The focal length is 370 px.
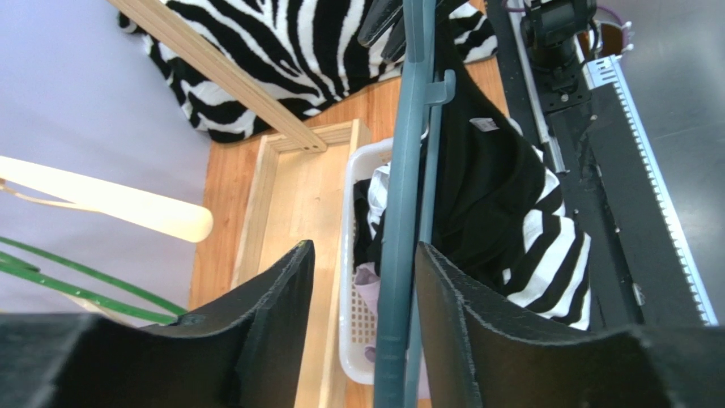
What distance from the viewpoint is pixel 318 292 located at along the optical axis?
65.2 centimetres

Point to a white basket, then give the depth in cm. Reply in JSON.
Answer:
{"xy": [347, 280], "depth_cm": 52.5}

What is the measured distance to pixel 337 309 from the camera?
56.6cm

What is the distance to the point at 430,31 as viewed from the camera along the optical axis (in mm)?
148

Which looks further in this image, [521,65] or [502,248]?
[521,65]

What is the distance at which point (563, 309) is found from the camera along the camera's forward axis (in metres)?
0.383

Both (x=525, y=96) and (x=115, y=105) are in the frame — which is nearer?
(x=525, y=96)

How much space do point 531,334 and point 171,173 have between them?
889 mm

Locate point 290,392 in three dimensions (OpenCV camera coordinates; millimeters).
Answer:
(-22, 53, 106)

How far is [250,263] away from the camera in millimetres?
714

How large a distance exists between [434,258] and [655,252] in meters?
0.477

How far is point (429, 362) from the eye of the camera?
4.69 inches

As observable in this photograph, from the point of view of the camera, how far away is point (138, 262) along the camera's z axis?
709 mm

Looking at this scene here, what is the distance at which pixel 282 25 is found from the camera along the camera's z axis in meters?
0.668

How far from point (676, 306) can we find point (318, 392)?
506 millimetres

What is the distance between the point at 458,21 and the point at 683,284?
0.545 m

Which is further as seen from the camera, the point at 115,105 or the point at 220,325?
the point at 115,105

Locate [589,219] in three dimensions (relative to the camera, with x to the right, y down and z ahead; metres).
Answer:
(0.308, 0.017, 0.507)
